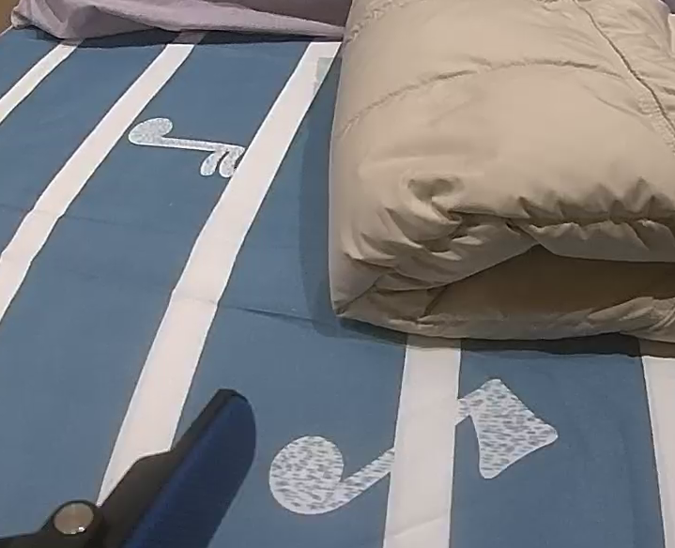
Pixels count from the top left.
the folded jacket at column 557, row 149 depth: 228 millimetres
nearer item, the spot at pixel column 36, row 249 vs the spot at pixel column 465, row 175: the spot at pixel column 465, row 175
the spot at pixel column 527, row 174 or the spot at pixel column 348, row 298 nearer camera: the spot at pixel column 527, row 174
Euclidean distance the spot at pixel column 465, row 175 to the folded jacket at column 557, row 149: 41 millimetres
